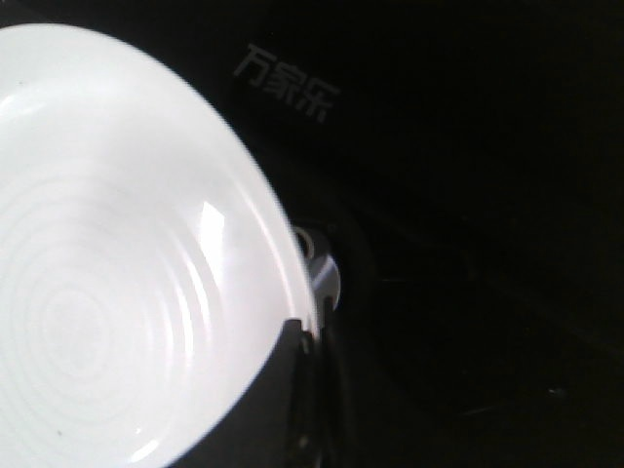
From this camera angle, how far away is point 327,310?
4.12 inches

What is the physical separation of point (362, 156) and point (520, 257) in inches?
2.67

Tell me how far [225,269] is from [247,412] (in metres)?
0.06

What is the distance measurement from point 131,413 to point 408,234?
0.11 meters

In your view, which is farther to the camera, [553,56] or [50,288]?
[553,56]

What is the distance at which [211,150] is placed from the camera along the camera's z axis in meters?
0.13

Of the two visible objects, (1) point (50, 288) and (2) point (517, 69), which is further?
(2) point (517, 69)

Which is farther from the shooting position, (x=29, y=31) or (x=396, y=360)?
(x=396, y=360)

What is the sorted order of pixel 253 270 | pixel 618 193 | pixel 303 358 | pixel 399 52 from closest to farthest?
1. pixel 303 358
2. pixel 253 270
3. pixel 618 193
4. pixel 399 52

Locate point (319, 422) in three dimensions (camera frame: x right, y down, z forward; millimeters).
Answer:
(2, 33, 79)

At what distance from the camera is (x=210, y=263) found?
132 mm

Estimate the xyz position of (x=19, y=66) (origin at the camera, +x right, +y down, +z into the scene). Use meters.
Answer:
(-0.080, -0.043, 0.134)

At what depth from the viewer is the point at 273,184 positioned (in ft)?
0.64

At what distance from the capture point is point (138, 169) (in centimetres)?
13.6

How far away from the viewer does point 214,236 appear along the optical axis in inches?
5.16

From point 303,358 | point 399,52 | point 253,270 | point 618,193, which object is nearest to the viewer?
point 303,358

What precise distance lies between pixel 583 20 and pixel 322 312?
0.478ft

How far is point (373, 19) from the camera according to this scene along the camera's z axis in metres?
0.19

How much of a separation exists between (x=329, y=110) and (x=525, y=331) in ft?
0.36

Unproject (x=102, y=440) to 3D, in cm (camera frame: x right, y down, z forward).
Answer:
(-5.9, 6.2, 13.9)

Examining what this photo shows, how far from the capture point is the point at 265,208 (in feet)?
0.41

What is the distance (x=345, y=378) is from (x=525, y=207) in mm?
123

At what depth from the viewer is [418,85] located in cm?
18.3
